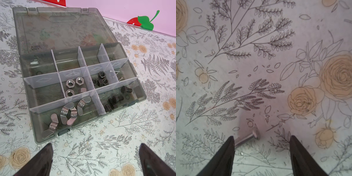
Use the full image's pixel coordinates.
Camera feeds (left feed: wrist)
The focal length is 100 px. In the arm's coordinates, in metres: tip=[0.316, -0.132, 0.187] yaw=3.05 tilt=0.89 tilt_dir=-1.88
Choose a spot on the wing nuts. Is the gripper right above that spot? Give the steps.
Wing nuts: at (66, 112)
Going straight down, the gripper lands at: (80, 139)
Offset right in the picture ≈ -0.039 m
Offset up in the picture ≈ 0.058 m
Picture right, in the arm's axes = (cos(yaw), sin(yaw)) = (cos(3.05), sin(3.05)) = (-0.996, 0.091)
Picture up, in the arm's axes = (-sin(yaw), cos(yaw)) = (-0.091, -0.996)
Move = offset right · picture right + offset up · picture up = -0.039 · (-0.996, 0.091) + 0.058 · (-0.091, -0.996) = (0.034, -0.061) m
Target = tip + move = (0.316, -0.132) + (0.034, -0.061) = (0.350, -0.193) m
Length of the move = √(0.034² + (-0.061)²) = 0.070 m
Lined up (within 0.02 m)? 0.070 ≥ 0.02, so no
